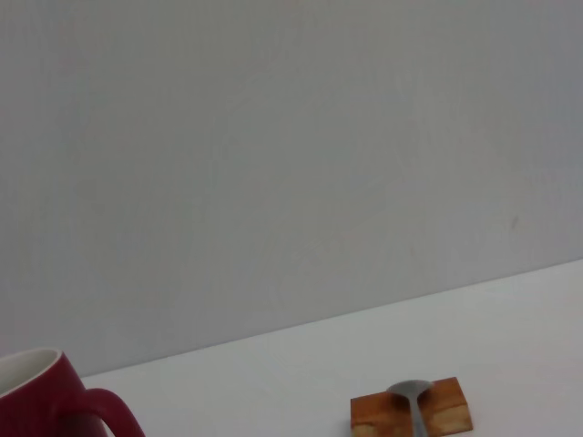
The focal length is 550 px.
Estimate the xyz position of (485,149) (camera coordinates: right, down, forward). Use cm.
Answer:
(15.6, -5.8, 46.0)

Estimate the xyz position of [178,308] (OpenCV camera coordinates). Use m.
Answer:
(-0.108, 0.081, 0.504)

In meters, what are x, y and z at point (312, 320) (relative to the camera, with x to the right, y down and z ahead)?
(0.014, 0.091, 0.502)

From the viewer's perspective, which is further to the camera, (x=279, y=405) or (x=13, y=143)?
(x=13, y=143)

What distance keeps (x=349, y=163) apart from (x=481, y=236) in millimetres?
131

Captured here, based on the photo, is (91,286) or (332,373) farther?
(91,286)

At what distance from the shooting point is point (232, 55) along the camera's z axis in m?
0.445

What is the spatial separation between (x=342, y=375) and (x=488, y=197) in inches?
7.97

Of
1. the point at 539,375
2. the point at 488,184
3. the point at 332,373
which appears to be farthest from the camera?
the point at 488,184

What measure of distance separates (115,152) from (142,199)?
45 mm

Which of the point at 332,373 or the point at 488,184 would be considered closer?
the point at 332,373

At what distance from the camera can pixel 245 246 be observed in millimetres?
487

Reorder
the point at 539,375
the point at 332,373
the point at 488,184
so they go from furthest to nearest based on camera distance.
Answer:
the point at 488,184
the point at 332,373
the point at 539,375

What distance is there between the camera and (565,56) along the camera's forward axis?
439 millimetres

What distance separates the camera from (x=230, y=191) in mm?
474

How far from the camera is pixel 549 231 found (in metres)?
0.475

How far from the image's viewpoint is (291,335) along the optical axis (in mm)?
483

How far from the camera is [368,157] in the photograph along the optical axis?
464 millimetres

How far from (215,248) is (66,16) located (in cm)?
22.2

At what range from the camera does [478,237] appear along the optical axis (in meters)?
0.479

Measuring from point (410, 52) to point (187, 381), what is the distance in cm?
31.9

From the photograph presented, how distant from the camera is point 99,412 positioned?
10.65 inches

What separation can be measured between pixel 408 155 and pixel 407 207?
0.045 m
